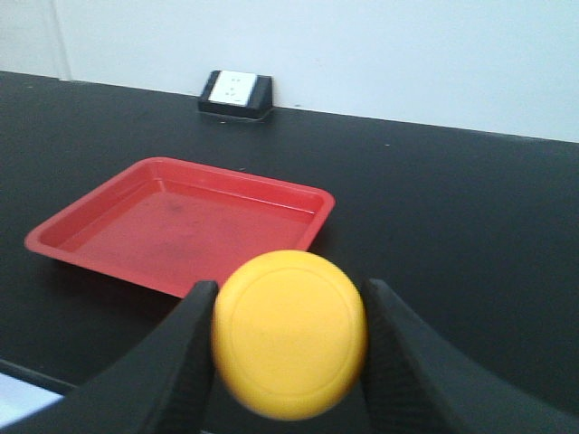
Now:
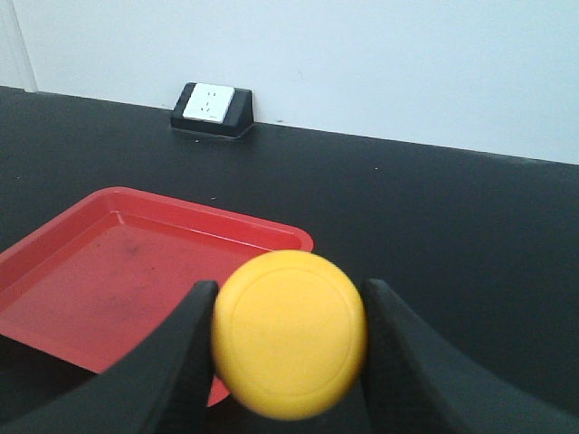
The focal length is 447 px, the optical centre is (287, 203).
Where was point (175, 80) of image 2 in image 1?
[201, 70]
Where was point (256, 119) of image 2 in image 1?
[275, 104]
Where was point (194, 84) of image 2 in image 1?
[218, 71]
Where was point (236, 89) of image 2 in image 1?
[258, 76]
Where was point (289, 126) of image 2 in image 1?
[306, 110]
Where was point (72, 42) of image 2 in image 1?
[107, 34]
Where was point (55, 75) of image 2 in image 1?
[89, 65]
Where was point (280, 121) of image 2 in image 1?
[297, 105]
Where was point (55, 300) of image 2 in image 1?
[116, 245]
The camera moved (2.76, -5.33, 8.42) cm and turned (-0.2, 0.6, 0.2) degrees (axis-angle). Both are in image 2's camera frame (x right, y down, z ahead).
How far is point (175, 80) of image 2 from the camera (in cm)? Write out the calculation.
Match in image 1: (201, 70)
Lens distortion: small
Corrected for the turn = (201, 70) rotated by (0.2, -0.6, -0.2) degrees = (196, 68)
Shift in x = 196 - 175 = 21 px
Pixels from centre = 196 - 287 = -91 px
Depth = (focal length × move right - pixels from centre × move ahead) / shift = (447 × 2.76 - (-91) × 8.42) / 21 = (1233.72 - (-766.22)) / 21 = 1999.94 / 21 = 95.2 cm
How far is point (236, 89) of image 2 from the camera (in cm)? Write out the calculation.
Match in image 1: (258, 76)
Lens distortion: small
Corrected for the turn = (258, 76) rotated by (0.2, -0.6, -0.2) degrees = (253, 74)
Shift in x = 253 - 236 = 17 px
Pixels from centre = 253 - 287 = -34 px
Depth = (focal length × move right - pixels from centre × move ahead) / shift = (447 × 2.76 - (-34) × 8.42) / 17 = (1233.72 - (-286.28)) / 17 = 1520 / 17 = 89.4 cm
